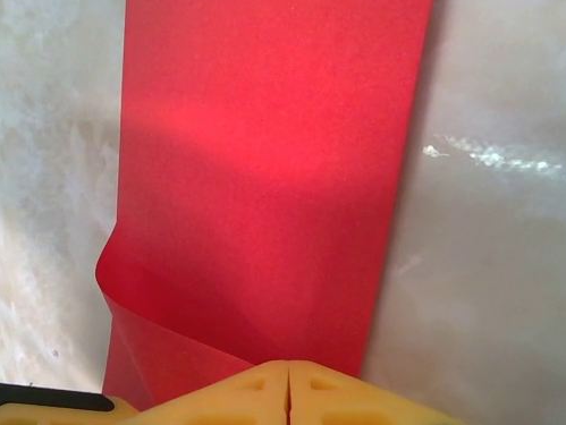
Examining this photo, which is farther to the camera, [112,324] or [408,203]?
[112,324]

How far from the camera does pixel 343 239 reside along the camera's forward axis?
90mm

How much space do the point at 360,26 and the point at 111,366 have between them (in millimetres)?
135

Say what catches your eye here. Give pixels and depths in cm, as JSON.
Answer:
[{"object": "sheet", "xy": [276, 118], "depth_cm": 9.7}]

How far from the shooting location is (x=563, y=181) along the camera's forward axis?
0.218ft

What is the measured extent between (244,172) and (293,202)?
1.6cm

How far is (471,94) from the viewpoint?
7.3 centimetres

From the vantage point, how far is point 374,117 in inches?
3.27

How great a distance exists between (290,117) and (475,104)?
3.7 centimetres

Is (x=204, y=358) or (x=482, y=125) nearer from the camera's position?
(x=482, y=125)

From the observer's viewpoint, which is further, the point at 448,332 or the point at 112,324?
the point at 112,324

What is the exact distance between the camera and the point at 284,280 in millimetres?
101

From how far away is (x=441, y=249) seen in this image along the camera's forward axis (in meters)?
0.080

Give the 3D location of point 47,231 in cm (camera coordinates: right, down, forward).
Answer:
(-9.6, 0.8, 18.1)

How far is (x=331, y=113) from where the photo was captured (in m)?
0.089

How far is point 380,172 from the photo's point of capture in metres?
0.084

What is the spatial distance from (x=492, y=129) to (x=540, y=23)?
0.055ft

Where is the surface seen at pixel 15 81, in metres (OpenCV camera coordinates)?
(-0.110, -0.054, 0.183)
